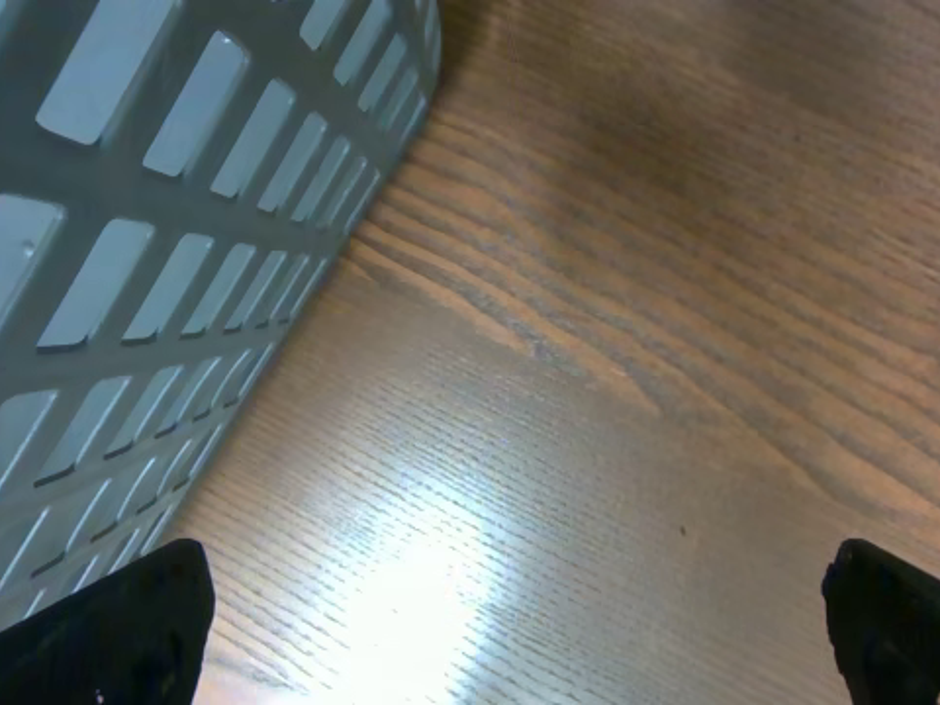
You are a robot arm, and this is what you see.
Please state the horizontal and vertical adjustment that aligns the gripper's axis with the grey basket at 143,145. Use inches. Left by 2.4 in, then up by 2.3 in.
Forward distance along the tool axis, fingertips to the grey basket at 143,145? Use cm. 3.8 cm.
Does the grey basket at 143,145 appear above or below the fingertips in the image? Above.
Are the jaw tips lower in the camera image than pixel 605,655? No.
